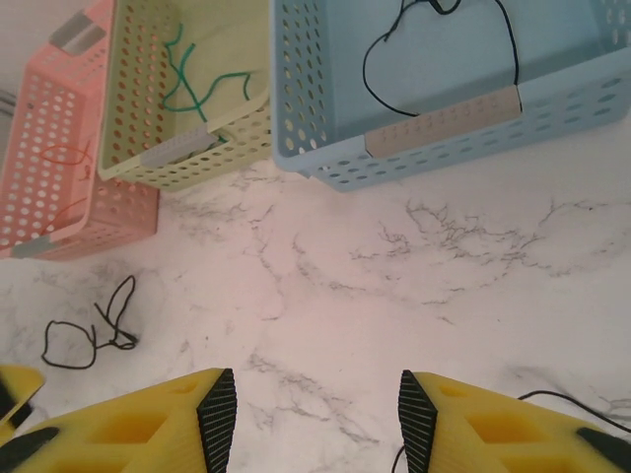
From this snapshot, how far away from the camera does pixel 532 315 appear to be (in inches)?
9.13

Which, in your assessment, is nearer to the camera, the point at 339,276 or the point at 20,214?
the point at 339,276

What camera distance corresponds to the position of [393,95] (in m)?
0.311

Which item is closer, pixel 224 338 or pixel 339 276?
pixel 339 276

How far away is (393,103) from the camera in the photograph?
0.310 meters

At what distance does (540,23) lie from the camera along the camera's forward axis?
0.265 meters

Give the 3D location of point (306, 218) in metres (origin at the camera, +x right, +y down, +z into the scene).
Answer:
(-0.008, -0.018, 0.333)

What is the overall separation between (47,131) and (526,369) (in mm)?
630

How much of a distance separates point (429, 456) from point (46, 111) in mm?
655

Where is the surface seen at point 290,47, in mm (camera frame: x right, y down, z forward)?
(-19, -147, 296)

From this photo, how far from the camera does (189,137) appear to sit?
0.309 m

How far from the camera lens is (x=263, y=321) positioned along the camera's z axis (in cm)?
33.1

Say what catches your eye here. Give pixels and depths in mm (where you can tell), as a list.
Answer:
- perforated blue basket [444,148]
- label strip [444,120]: 200 mm

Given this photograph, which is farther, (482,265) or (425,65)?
(425,65)

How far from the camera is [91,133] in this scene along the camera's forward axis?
55.7 centimetres

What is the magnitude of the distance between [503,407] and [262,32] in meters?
0.435

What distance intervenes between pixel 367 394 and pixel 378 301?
6.6cm

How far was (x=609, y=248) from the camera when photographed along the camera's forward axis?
0.220 meters
